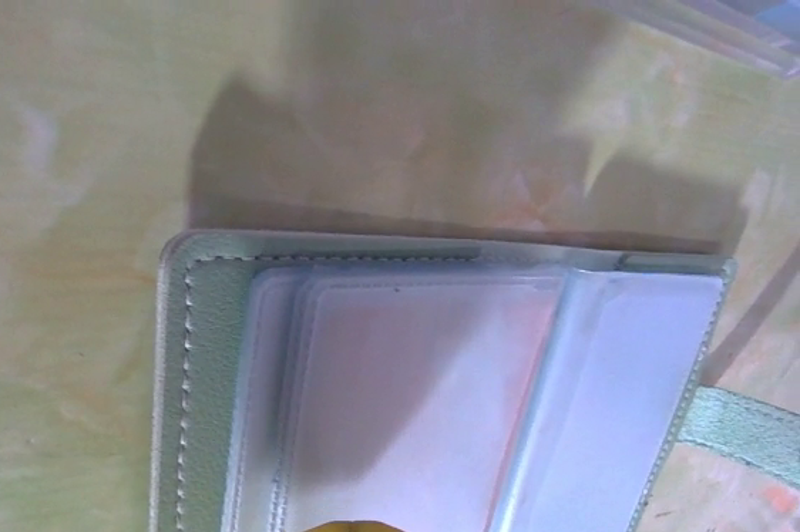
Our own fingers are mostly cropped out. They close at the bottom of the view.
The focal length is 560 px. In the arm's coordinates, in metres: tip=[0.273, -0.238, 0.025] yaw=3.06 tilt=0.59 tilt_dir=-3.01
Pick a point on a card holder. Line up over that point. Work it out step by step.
Card holder: at (197, 413)
Where the gripper would land: (340, 503)
Gap right in the image: about -0.023 m
Gap up in the image: about 0.023 m
Image right, in the arm's axes = (cos(yaw), sin(yaw)) = (cos(3.06), sin(3.06)) = (-0.997, 0.082)
Image up, in the arm's axes = (-sin(yaw), cos(yaw)) = (-0.082, -0.997)
Move = gap right * image right + gap up * image up = -0.023 * (-0.997, 0.082) + 0.023 * (-0.082, -0.997) = (0.021, -0.025) m
New position = tip + move = (0.273, -0.238) + (0.021, -0.025) = (0.294, -0.263) m
Length of the move = sqrt(0.021^2 + (-0.025)^2) = 0.033 m
Lined up before the move (within 0.02 m)? 0.033 >= 0.02, so no
